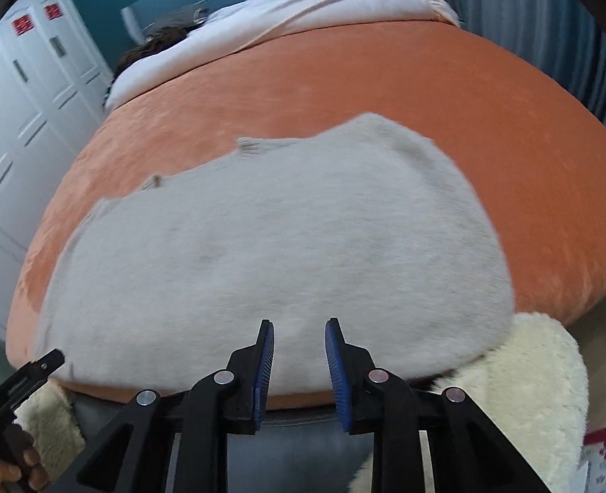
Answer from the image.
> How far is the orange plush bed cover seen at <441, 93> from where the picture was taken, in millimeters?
319
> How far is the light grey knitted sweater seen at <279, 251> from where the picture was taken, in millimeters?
193
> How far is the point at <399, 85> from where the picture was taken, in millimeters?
348
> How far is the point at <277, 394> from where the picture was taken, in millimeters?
136
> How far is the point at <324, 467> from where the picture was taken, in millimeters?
128
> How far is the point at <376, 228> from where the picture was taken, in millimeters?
181
